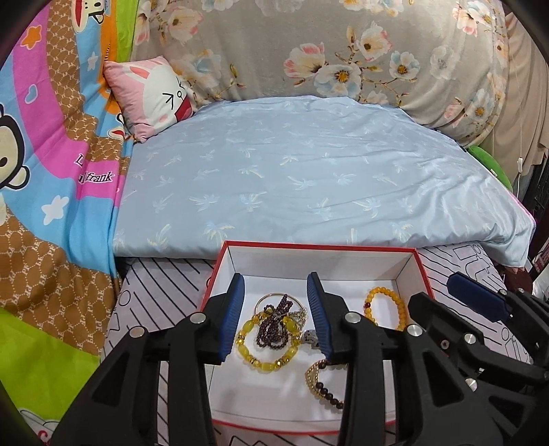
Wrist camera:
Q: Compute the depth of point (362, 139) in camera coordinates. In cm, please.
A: Looks like 54.8 cm.
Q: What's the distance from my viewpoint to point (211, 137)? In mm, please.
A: The depth is 533 mm.
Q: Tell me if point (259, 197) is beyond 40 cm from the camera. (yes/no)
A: No
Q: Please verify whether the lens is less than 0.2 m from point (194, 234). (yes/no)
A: No
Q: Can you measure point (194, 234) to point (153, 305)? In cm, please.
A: Estimated: 11.4 cm.
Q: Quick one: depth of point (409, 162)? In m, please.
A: Around 0.453 m.
